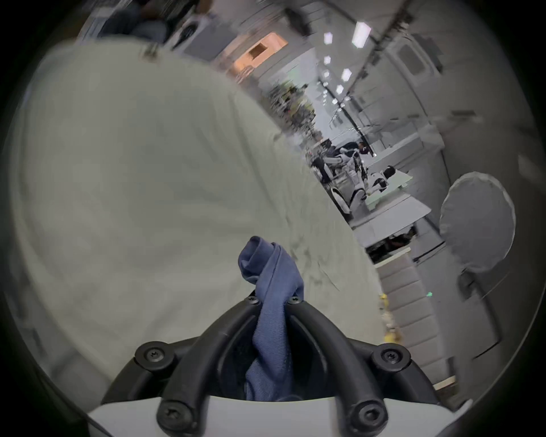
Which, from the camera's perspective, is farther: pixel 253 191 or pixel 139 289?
pixel 253 191

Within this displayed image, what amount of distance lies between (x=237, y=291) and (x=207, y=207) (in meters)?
0.143

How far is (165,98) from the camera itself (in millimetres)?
286

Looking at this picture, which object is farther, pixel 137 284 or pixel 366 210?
pixel 366 210

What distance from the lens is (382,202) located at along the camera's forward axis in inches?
141.27

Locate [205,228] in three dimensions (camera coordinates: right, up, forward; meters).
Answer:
(-0.105, -0.014, 0.237)

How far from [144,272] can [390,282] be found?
1480mm

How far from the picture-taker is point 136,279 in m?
0.129

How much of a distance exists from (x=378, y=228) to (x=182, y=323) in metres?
3.565

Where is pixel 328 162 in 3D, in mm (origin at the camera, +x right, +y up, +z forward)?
(1427, 1481, 3875)

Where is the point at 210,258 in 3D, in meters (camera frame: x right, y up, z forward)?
(-0.090, -0.057, 0.218)

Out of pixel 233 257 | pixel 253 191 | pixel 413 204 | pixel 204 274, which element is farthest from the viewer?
pixel 413 204

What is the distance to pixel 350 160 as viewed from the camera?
132.89 inches

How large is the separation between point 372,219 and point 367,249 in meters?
0.971

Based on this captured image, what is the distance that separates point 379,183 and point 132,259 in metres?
3.213

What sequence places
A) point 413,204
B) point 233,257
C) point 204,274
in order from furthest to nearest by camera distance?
point 413,204, point 233,257, point 204,274

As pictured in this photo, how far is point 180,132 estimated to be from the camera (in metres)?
0.286

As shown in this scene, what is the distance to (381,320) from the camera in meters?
0.722

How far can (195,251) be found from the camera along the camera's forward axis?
0.206m

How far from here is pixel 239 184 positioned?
14.23 inches

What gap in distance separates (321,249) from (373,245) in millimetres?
2806

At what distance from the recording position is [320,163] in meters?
3.764

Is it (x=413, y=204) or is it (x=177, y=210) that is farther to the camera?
(x=413, y=204)
